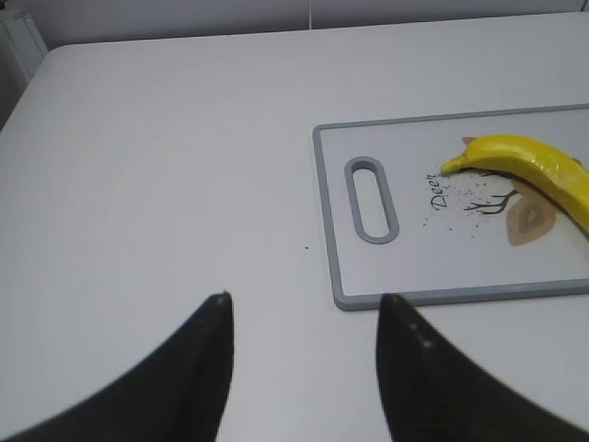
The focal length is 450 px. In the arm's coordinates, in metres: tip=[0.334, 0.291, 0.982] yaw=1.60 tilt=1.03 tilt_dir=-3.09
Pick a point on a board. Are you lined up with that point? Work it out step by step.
Board: pixel (473, 235)
Going straight down, the gripper lands: below the picture
Offset right in the picture ~ 0.143 m
Offset up in the picture ~ 0.181 m
Picture right, in the arm's axes = (cos(yaw), sin(yaw)) = (cos(1.60), sin(1.60)) = (-0.029, 1.000)
Picture up, in the arm's axes = (-sin(yaw), cos(yaw)) = (-1.000, -0.029)
Move = offset right * picture right + offset up * picture up = 0.143 * (-0.029, 1.000) + 0.181 * (-1.000, -0.029) = (-0.185, 0.138) m
Goal = tip + move = (0.334, 0.291) + (-0.185, 0.138) = (0.149, 0.429) m
Distance to move = sqrt((-0.185)**2 + 0.138**2) = 0.231 m
Lined up (within 0.02 m)? 0.231 >= 0.02, so no
